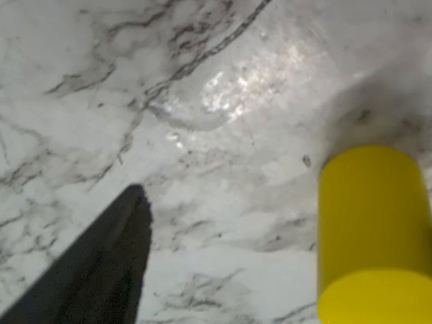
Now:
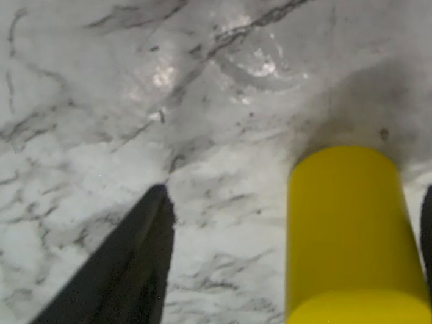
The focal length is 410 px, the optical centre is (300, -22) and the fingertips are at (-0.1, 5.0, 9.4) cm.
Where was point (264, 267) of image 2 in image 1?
[238, 285]
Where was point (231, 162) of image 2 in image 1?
[185, 193]
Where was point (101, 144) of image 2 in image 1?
[79, 184]
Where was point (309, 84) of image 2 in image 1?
[230, 123]
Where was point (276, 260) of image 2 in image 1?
[247, 278]
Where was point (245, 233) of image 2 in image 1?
[214, 255]
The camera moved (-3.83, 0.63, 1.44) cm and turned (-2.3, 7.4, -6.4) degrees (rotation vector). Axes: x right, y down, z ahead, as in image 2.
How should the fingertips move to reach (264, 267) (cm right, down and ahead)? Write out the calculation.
In image 1: (238, 285)
Lens distortion: small
Corrected for the turn = (238, 285) rotated by (2.3, -7.4, 6.4) degrees = (152, 258)
Shift in x = 152 - 264 = -112 px
Pixels from centre = 152 - 300 = -148 px
Depth = (focal length * move right - pixels from centre * move ahead) / shift = (410 * (-3.83) - (-148) * 1.44) / (-112) = (-1570.3 - (-213.12)) / (-112) = -1357.18 / (-112) = 12.1 cm
Right of the camera ~ -1.1 cm
Down from the camera ~ 8.0 cm
Offset = (right, down, depth) - fingertips = (-1.1, 8.0, 12.1) - (-0.1, 5.0, 9.4) = (-1.0, 3.0, 2.7) cm
Between the fingers? no
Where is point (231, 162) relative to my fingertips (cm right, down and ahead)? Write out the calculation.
In image 1: (185, 193)
Lens distortion: small
Corrected for the turn = (185, 193) rotated by (2.3, -7.4, 6.4) degrees = (105, 165)
Shift in x = 105 - 231 = -126 px
Pixels from centre = 105 - 300 = -195 px
Depth = (focal length * move right - pixels from centre * move ahead) / shift = (410 * (-3.83) - (-195) * 1.44) / (-126) = (-1570.3 - (-280.8)) / (-126) = -1289.5 / (-126) = 10.2 cm
Right of the camera ~ -1.7 cm
Down from the camera ~ 4.3 cm
Offset = (right, down, depth) - fingertips = (-1.7, 4.3, 10.2) - (-0.1, 5.0, 9.4) = (-1.6, -0.7, 0.8) cm
Between the fingers? maybe
